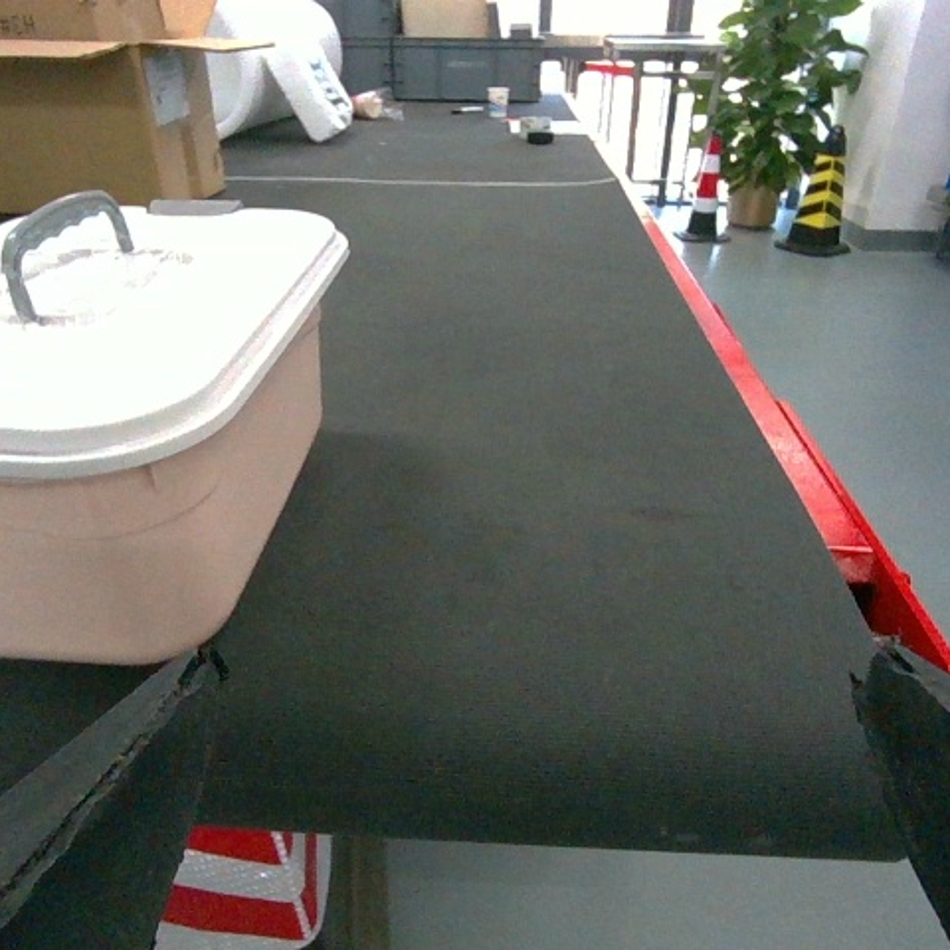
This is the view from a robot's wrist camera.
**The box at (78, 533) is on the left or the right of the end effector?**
left

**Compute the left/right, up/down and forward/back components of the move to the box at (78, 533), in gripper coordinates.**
left: 17.7 cm; down: 11.5 cm; forward: 20.4 cm

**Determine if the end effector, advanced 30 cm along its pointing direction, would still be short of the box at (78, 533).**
nope

